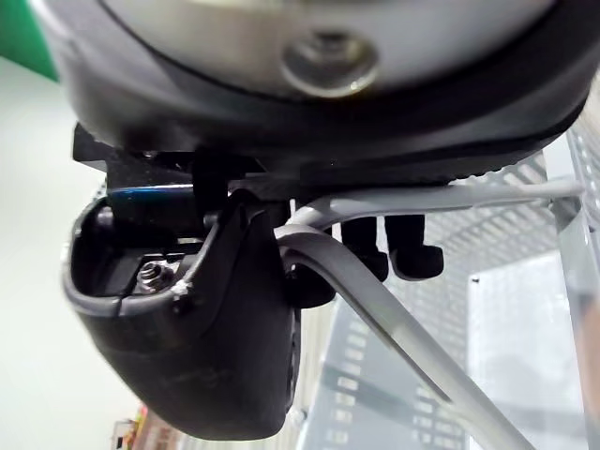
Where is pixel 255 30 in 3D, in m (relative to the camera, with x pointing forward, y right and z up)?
(0.039, -0.007, 0.028)

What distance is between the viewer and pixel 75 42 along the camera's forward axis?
42 mm

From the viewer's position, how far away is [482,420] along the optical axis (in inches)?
3.98

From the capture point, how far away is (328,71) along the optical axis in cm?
4.5

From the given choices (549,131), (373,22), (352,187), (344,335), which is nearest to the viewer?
(373,22)

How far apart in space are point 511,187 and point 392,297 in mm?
97

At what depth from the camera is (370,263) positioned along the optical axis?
0.419 feet

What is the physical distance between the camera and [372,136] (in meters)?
0.054

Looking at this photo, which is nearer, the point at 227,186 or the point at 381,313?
the point at 227,186

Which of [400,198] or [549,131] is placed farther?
[400,198]

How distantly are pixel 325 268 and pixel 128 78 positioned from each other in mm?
66

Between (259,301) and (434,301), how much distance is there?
28.8cm

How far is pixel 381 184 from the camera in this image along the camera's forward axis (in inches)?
3.37

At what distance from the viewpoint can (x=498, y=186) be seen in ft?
0.411

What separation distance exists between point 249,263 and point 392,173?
0.137 ft

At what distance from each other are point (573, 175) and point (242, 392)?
212mm

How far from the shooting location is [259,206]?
0.070 metres

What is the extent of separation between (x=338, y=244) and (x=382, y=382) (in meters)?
0.215

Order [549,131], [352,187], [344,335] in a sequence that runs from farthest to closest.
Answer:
[344,335] > [352,187] > [549,131]

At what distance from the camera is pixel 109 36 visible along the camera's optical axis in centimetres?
4.1

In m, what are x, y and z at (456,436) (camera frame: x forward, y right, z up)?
(0.258, 0.138, -0.190)

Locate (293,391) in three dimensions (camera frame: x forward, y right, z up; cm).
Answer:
(9.8, -0.4, -5.6)

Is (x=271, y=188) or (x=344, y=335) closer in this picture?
(x=271, y=188)
